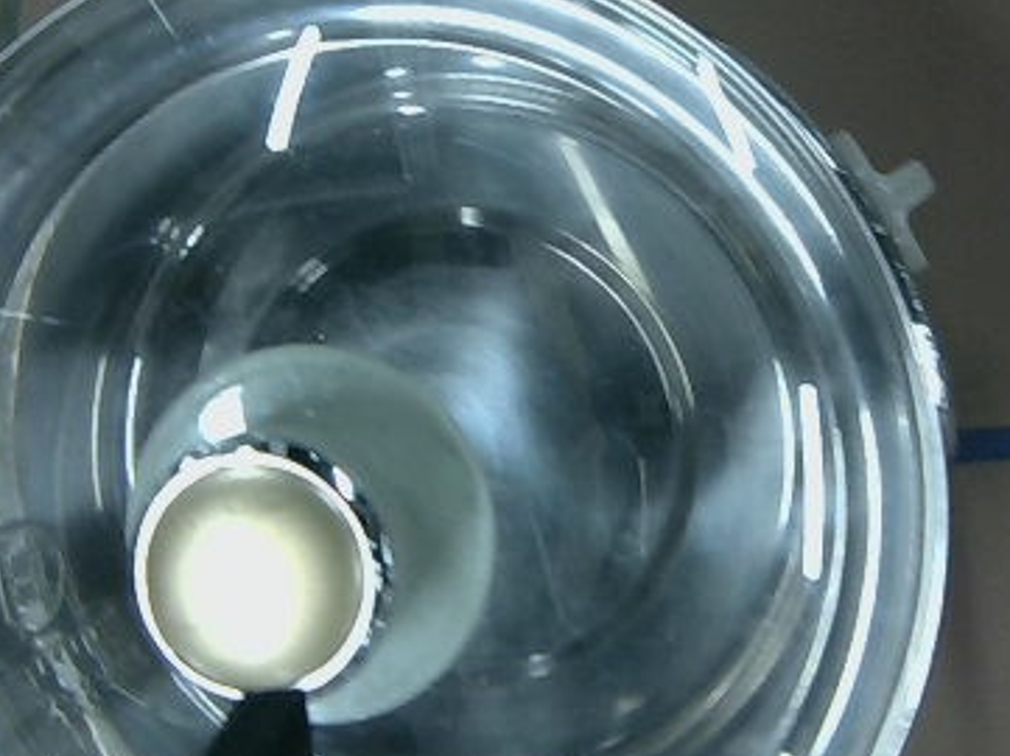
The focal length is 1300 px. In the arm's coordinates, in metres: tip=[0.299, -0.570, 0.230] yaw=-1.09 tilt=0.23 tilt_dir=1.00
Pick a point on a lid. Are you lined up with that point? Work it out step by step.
Lid: at (367, 323)
Spot straight below the gripper: (730, 519)
Offset right in the picture ≈ -0.098 m
Offset up in the picture ≈ 0.052 m
Picture right, in the arm's axes = (cos(yaw), sin(yaw)) = (cos(-1.09), sin(-1.09)) = (0.462, -0.887)
Picture up, in the arm's axes = (-sin(yaw), cos(yaw)) = (0.887, 0.462)
Move = offset right × picture right + offset up × picture up = -0.098 × (0.462, -0.887) + 0.052 × (0.887, 0.462) = (0.001, 0.111) m
Goal = tip + move = (0.299, -0.570) + (0.001, 0.111) = (0.300, -0.459) m
Distance to move = √(0.001² + 0.111²) = 0.111 m
Lined up (within 0.02 m)? 0.111 ≥ 0.02, so no
